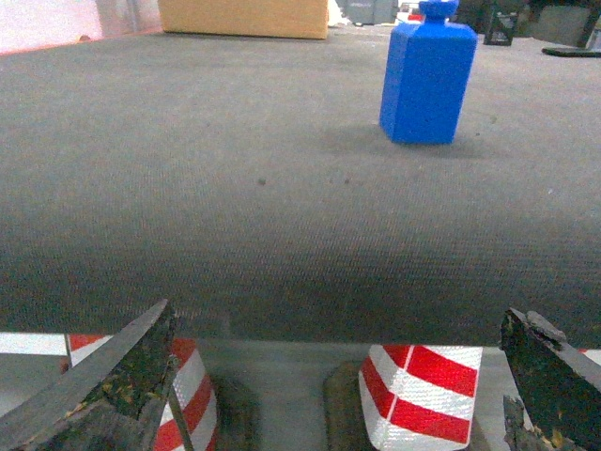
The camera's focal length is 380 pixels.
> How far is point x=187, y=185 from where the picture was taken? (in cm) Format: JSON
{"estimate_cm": 20.6}
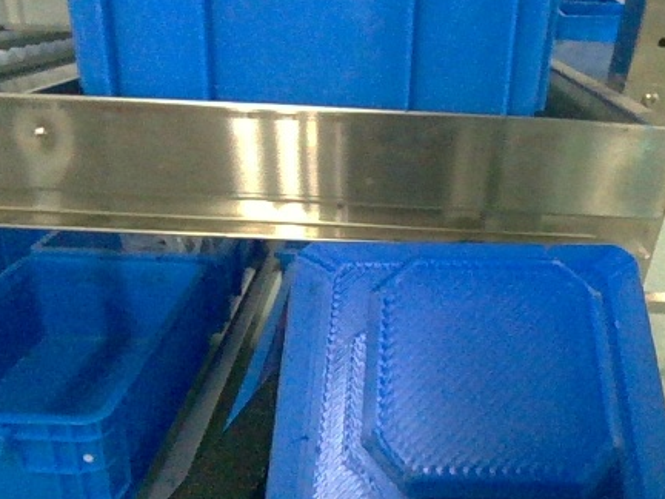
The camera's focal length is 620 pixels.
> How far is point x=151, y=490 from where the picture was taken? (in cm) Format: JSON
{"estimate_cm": 82.6}
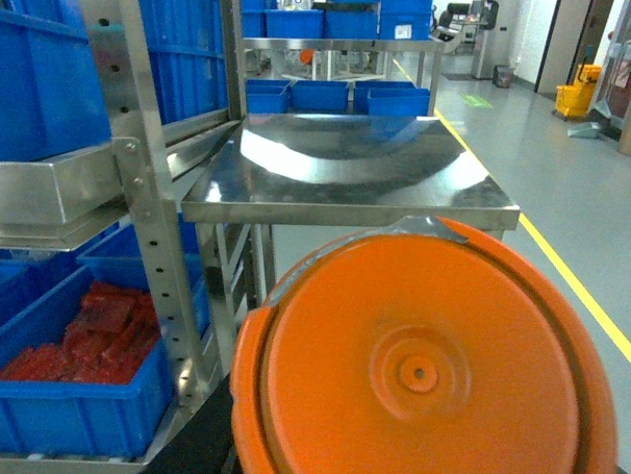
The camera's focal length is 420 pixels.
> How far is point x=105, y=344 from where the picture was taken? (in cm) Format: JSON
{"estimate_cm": 92.3}
